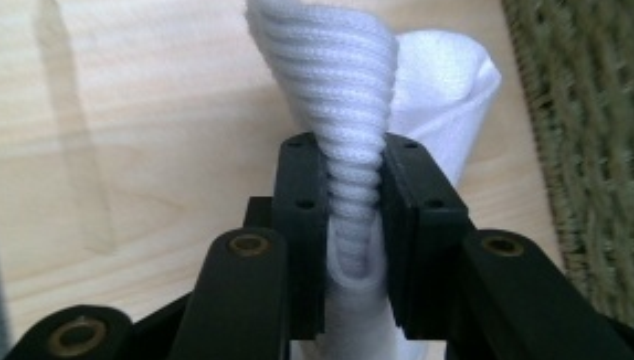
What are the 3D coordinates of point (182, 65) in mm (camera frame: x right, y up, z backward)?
(-45, 39, -160)

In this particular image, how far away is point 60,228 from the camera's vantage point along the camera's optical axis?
0.153 m

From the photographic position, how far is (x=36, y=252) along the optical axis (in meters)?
0.151

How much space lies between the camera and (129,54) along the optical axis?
15.8 cm

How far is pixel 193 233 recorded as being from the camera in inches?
6.22

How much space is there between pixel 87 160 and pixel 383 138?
0.102 metres

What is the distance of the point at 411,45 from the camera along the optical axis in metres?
0.148

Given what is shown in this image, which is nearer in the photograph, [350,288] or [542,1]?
[350,288]

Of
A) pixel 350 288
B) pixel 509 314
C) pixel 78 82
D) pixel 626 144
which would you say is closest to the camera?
pixel 509 314

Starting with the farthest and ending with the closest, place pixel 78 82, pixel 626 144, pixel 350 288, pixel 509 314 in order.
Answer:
pixel 78 82, pixel 626 144, pixel 350 288, pixel 509 314

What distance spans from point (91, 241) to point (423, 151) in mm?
111

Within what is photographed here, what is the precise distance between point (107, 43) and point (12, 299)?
0.087 m

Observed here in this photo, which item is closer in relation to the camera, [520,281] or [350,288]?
[520,281]

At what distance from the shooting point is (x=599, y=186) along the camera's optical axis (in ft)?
0.485

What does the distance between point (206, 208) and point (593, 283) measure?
0.432 ft

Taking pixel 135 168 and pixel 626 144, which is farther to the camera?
pixel 135 168

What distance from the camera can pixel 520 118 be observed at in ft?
0.573

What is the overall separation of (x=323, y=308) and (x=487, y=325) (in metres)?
0.032

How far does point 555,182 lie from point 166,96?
0.449ft

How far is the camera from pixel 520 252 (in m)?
0.074

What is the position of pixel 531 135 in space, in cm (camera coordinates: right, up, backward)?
(7.8, 1.6, -17.5)

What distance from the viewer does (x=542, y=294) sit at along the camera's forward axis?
0.211 feet

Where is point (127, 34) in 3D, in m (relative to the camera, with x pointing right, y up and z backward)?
(-0.063, 0.049, -0.158)
